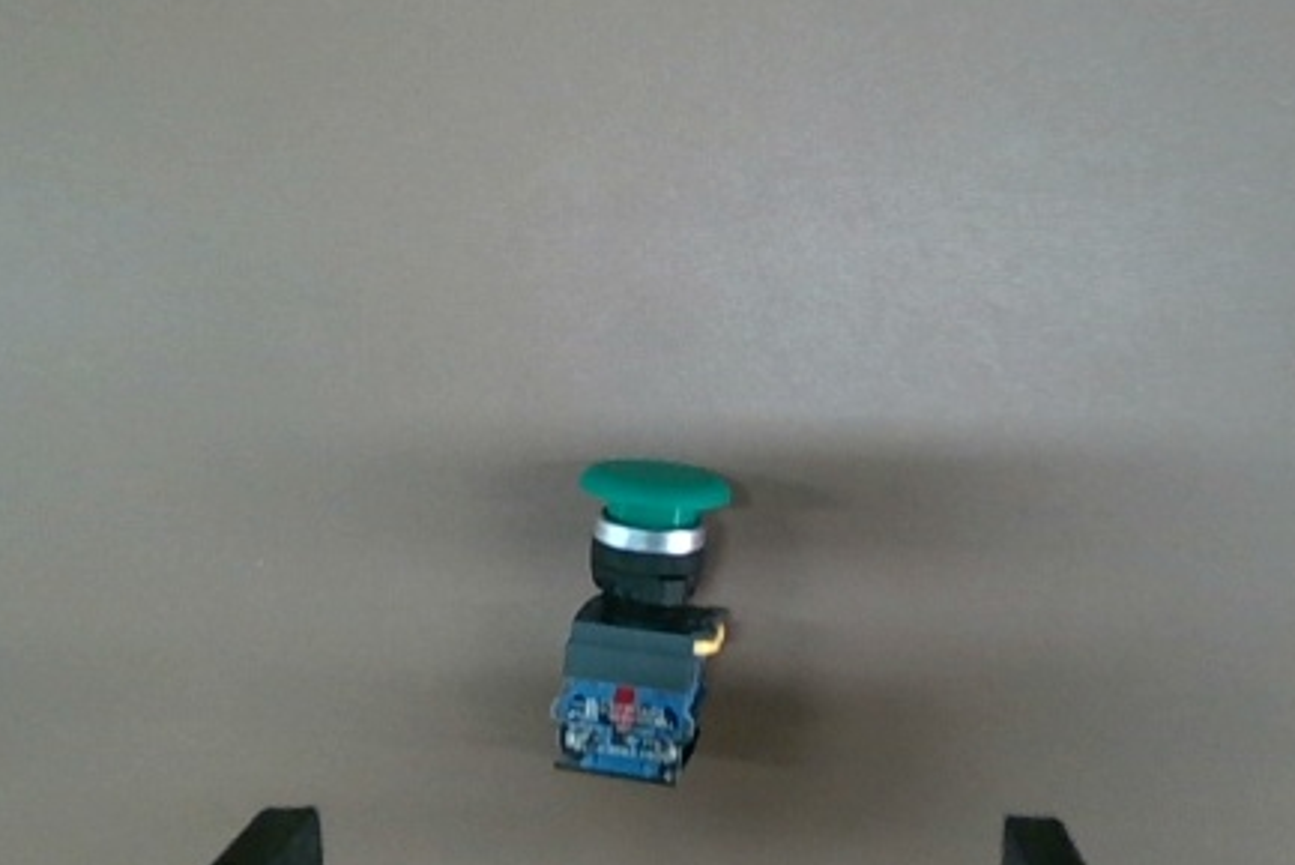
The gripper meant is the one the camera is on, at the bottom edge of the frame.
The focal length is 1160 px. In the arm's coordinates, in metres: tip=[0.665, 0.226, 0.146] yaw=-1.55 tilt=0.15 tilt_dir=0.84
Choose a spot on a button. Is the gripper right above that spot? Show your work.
Button: at (650, 612)
Spot straight below the gripper: (765, 630)
Offset right in the picture ≈ -0.028 m
Offset up in the picture ≈ 0.009 m
Picture right, in the arm's axes = (cos(yaw), sin(yaw)) = (cos(-1.55), sin(-1.55)) = (0.021, -1.000)
Picture up, in the arm's axes = (-sin(yaw), cos(yaw)) = (1.000, 0.021)
Move = offset right · picture right + offset up · picture up = -0.028 · (0.021, -1.000) + 0.009 · (1.000, 0.021) = (0.008, 0.028) m
New position = tip + move = (0.665, 0.226) + (0.008, 0.028) = (0.673, 0.254) m
Distance to move = √(0.008² + 0.028²) = 0.029 m
Lined up (within 0.02 m)? 0.029 ≥ 0.02, so no
